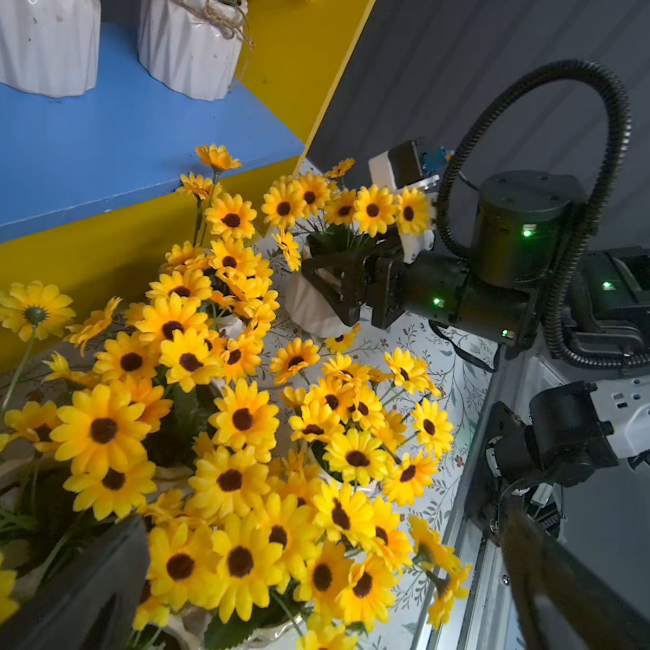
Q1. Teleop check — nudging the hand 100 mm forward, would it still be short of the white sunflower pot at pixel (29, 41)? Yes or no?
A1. yes

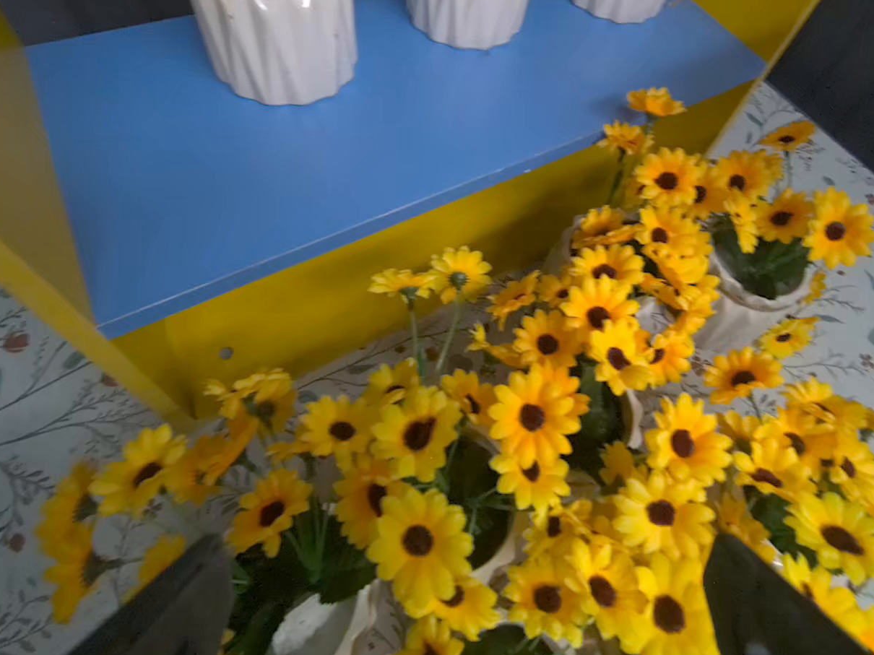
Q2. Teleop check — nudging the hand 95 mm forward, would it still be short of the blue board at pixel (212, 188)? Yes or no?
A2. yes

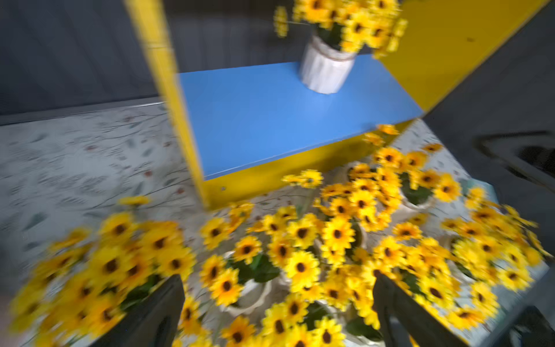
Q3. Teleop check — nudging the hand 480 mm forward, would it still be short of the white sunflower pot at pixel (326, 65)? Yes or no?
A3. no

